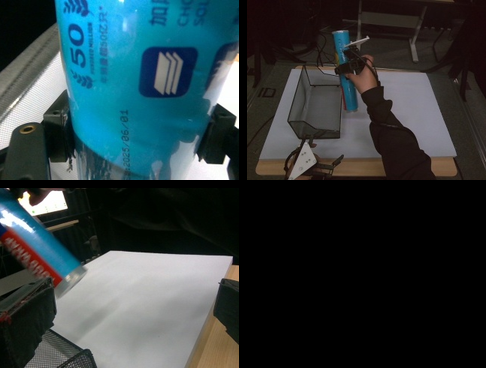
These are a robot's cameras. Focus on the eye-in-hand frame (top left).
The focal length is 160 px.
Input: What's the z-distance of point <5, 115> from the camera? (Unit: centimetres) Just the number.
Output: 37.2
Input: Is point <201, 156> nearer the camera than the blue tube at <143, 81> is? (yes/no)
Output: No.
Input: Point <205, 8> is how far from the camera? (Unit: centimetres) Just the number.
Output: 4.2
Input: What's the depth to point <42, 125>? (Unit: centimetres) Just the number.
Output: 7.1
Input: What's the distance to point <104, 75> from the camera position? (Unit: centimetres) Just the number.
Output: 5.3
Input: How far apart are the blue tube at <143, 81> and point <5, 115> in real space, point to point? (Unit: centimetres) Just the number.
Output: 42.7
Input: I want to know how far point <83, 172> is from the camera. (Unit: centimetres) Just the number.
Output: 8.0
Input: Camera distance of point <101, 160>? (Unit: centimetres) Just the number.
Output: 6.9
